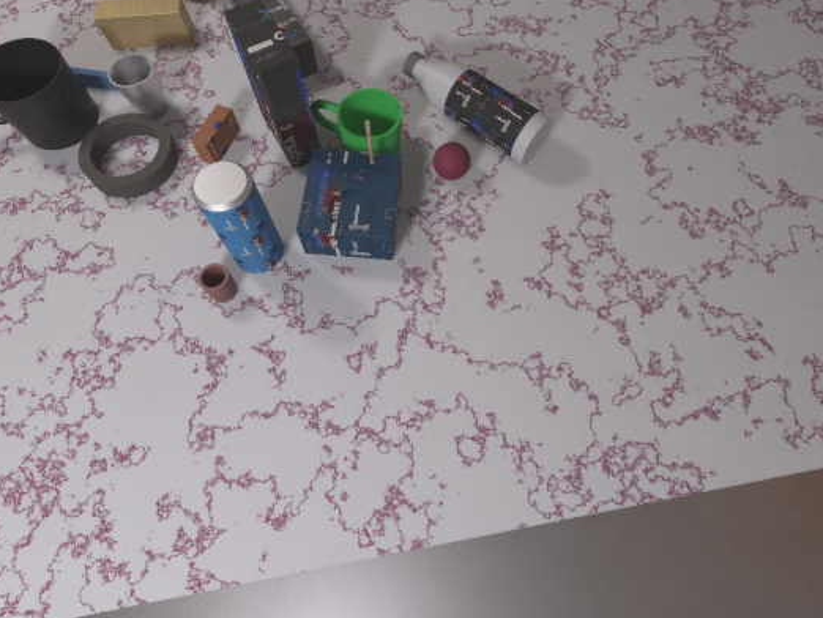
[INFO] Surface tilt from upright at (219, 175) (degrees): 90°
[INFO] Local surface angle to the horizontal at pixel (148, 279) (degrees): 0°
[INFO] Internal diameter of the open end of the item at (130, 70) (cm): 5 centimeters
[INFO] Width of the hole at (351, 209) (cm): 5 centimeters
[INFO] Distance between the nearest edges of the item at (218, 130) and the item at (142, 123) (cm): 3 centimeters
